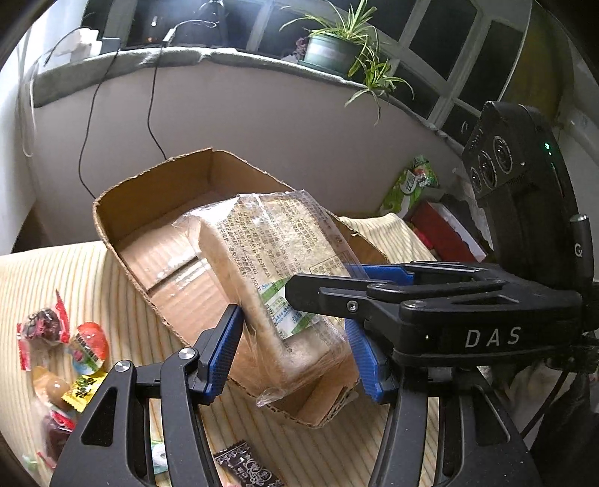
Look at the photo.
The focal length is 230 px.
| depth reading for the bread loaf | 114 mm |
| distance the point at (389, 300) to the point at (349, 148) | 625 mm |
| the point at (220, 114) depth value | 407 mm |
